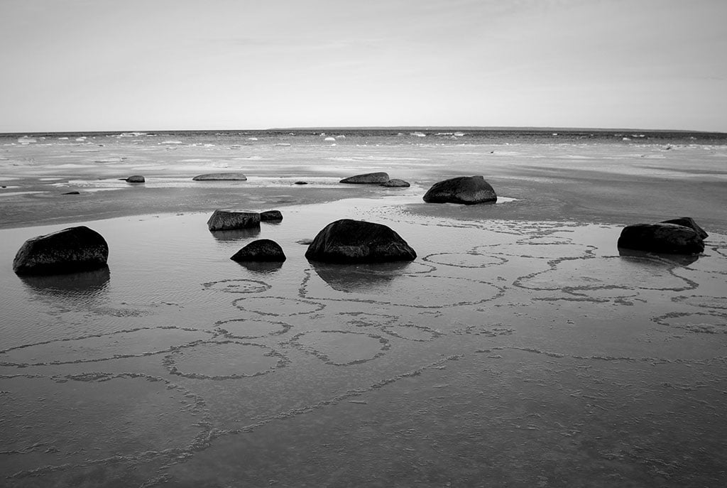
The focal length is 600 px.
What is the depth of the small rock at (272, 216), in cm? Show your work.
Edges: (260, 216), (283, 216)
True size: about 33.5 cm
Size in pixels = 283 - 260 = 23 px
Depth = focal length * true size / size in pixels = 600 * 33.5 / 23 = 873.9 cm
